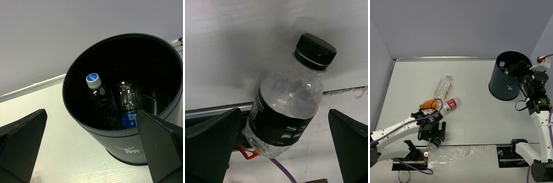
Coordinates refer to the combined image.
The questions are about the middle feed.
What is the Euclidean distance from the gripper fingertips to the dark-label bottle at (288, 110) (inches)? Around 1.1 inches
